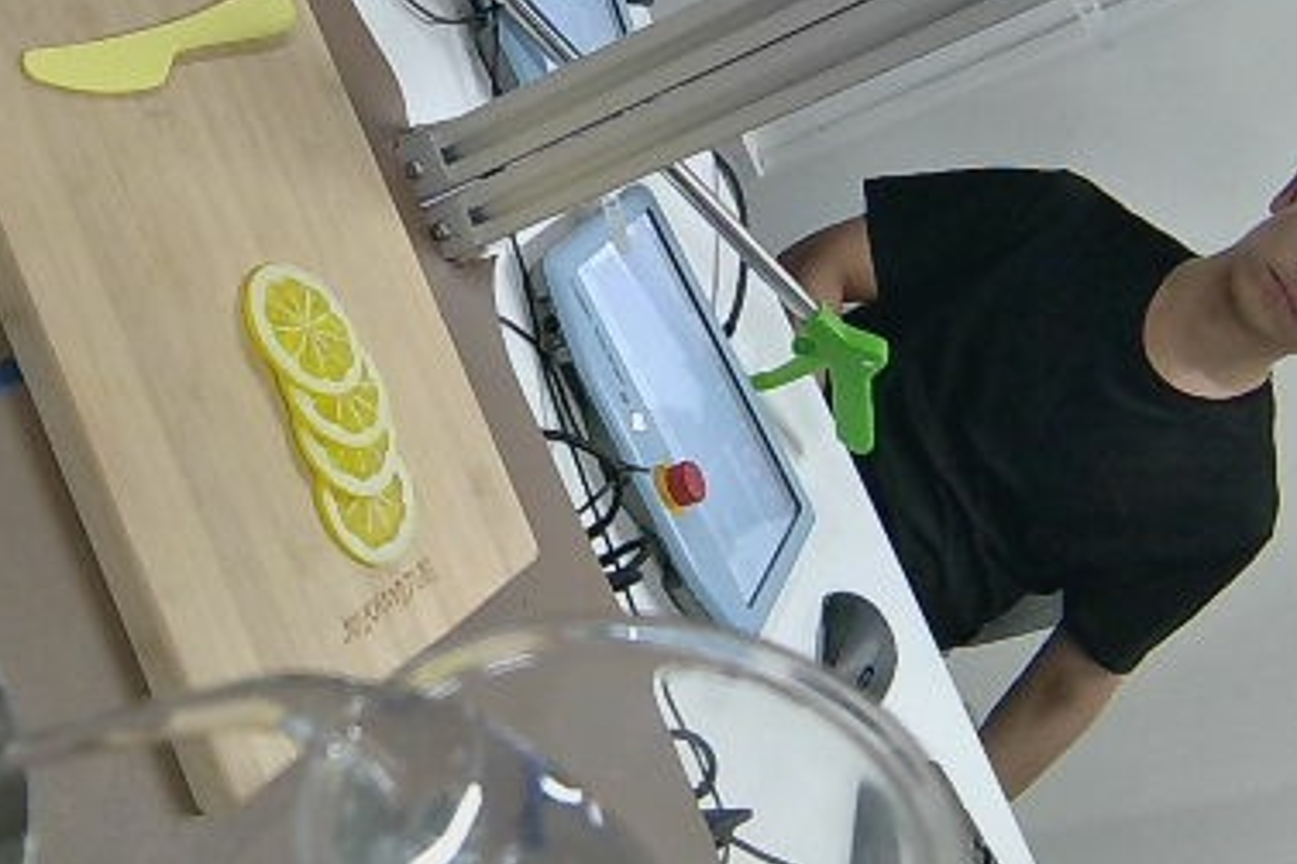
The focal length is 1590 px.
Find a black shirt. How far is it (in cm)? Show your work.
Pixel: (1081, 411)
Endpoints: (1055, 174), (1076, 634)
Span in the image = √((1076 - 1055)² + (634 - 174)²) = 460 px
Real span ≈ 49.2 cm
Distance from the camera = focal length · real span / span in the image = 1590 · 49.2 / 460 = 170.1 cm
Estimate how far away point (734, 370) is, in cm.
121.9
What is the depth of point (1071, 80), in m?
2.475
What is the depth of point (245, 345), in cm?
60.3
